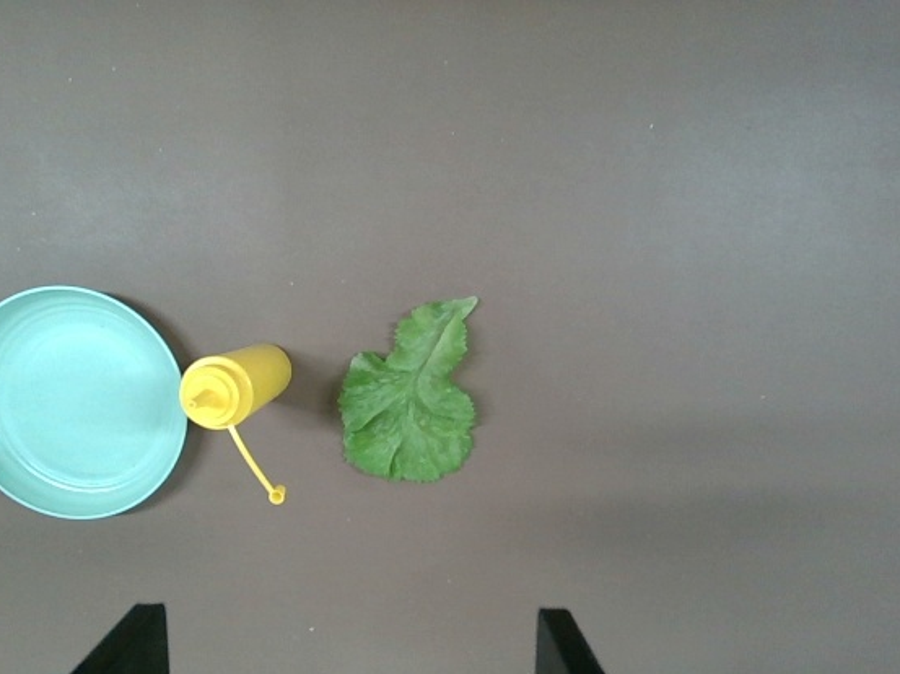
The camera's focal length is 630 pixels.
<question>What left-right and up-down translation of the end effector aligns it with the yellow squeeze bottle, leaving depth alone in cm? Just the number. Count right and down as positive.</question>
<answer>-9.3, -3.7</answer>
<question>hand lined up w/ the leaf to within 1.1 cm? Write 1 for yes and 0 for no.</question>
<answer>0</answer>
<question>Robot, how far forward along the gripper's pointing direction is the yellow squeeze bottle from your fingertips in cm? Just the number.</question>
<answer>23.1</answer>
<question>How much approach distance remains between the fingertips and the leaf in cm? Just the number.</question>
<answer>37.4</answer>
